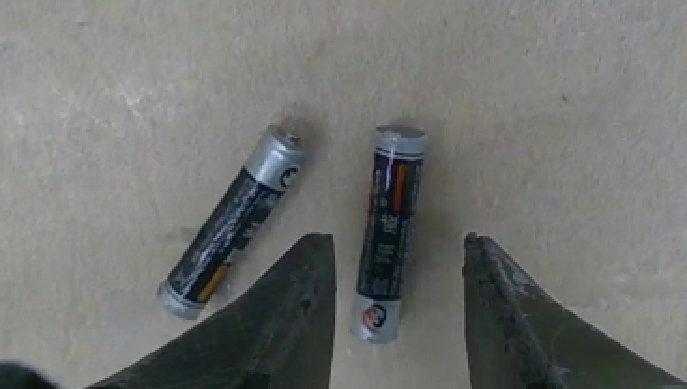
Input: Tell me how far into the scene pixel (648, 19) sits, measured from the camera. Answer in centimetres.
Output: 15.0cm.
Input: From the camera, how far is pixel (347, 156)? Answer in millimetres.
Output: 164mm.
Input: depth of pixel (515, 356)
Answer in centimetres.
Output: 8.8cm.
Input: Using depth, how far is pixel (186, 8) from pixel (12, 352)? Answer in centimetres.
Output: 8.4cm.
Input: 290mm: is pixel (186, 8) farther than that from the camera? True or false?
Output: False.
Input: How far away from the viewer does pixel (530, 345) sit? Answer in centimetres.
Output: 9.1cm.
